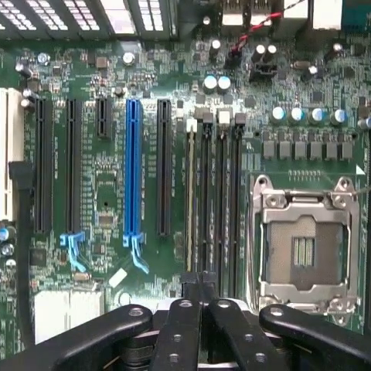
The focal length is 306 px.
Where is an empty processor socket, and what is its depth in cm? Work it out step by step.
Location: (305, 248)
Endpoints: (246, 247), (358, 251)
Span in pixels = √((358 − 246)² + (251 − 247)²) = 112 px
True span ≈ 7.6 cm
Distance from the camera = focal length × true span / span in pixels = 306 × 7.6 / 112 = 20.8 cm
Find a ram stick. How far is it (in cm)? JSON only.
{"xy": [190, 193], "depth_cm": 20.6}
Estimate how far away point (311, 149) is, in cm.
20.0
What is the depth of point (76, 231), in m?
0.20
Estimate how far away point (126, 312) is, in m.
0.10
